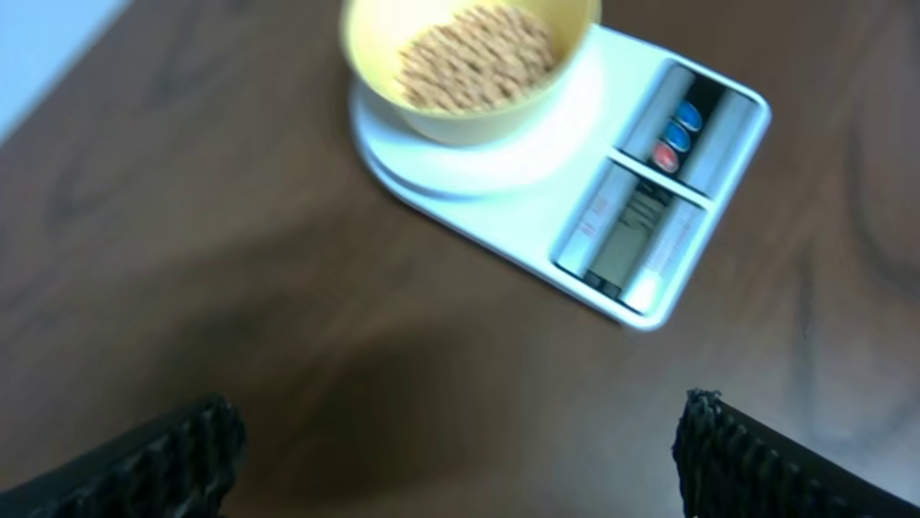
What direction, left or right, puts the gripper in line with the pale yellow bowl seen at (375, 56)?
Left.
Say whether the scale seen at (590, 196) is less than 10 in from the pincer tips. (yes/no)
Yes.
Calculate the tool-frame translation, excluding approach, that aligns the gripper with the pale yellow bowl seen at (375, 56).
1.8 in left / 2.4 in up.
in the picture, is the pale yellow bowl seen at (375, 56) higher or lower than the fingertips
Higher.
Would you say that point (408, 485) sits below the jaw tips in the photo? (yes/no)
Yes.
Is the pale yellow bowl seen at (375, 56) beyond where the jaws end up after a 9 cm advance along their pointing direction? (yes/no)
Yes.
